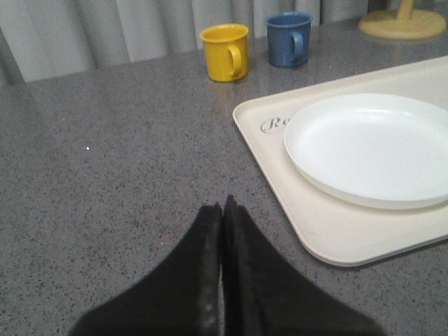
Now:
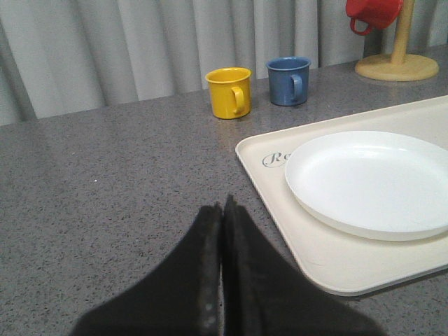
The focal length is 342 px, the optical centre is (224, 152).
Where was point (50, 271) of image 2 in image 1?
[43, 243]
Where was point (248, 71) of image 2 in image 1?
[246, 29]
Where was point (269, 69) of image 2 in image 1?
[268, 26]
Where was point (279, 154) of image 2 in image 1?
[278, 119]
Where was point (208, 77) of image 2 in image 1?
[203, 35]
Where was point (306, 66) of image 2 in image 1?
[308, 23]
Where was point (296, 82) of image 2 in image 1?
[296, 40]
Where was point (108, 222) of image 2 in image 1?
[102, 191]
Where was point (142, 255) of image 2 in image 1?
[137, 225]
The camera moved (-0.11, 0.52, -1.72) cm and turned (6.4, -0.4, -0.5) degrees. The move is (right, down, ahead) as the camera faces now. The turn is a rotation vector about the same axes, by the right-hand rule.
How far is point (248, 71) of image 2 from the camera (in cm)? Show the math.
Same point in image 1: (246, 29)
Lens distortion: small
Corrected for the turn = (246, 29) rotated by (-6.4, 0.4, 0.5) degrees = (249, 71)
Disparity in x = 249 - 248 = 1 px, too small to triangulate
Depth by eye ~ 58.4 cm
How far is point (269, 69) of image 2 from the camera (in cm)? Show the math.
Same point in image 1: (268, 26)
Lens distortion: small
Corrected for the turn = (268, 26) rotated by (-6.4, 0.4, 0.5) degrees = (270, 68)
Disparity in x = 270 - 269 = 1 px, too small to triangulate
Depth by eye ~ 60.7 cm
